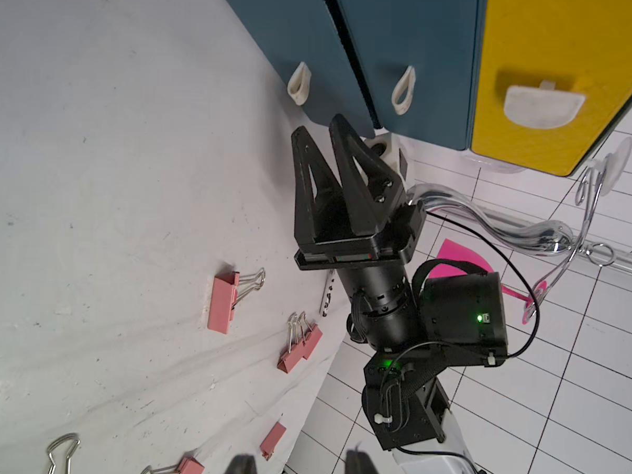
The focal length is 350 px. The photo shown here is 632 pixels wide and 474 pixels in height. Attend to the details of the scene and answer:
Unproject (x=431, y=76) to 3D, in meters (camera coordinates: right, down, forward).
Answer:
(0.068, -0.088, 0.225)

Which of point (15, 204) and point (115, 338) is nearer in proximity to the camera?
point (15, 204)

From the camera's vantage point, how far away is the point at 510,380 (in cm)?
76.1

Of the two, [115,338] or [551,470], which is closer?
[115,338]

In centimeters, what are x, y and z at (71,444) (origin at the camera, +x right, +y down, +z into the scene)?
(-17.2, 13.7, 22.5)

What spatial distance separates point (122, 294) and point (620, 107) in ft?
0.97

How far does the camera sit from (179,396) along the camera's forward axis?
1.060 feet

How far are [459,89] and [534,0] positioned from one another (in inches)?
2.79

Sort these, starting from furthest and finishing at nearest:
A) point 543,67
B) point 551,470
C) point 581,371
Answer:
1. point 581,371
2. point 551,470
3. point 543,67

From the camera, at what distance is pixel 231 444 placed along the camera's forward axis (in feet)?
1.54

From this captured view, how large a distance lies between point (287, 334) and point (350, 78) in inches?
13.96

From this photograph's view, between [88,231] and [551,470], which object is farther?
[551,470]

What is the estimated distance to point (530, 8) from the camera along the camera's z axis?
15.8cm

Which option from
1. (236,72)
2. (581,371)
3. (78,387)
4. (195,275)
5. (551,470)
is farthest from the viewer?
(581,371)

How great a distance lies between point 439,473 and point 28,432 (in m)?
0.30

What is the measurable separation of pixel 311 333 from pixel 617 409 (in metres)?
0.62

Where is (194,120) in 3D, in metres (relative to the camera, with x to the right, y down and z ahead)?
(-0.082, -0.072, 0.236)

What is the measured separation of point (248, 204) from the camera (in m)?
0.32

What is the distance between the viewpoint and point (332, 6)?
201mm

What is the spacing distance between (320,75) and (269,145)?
0.255 feet

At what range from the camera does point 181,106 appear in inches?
8.83

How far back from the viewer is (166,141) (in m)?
0.22

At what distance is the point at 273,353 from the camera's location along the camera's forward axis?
49.0 cm
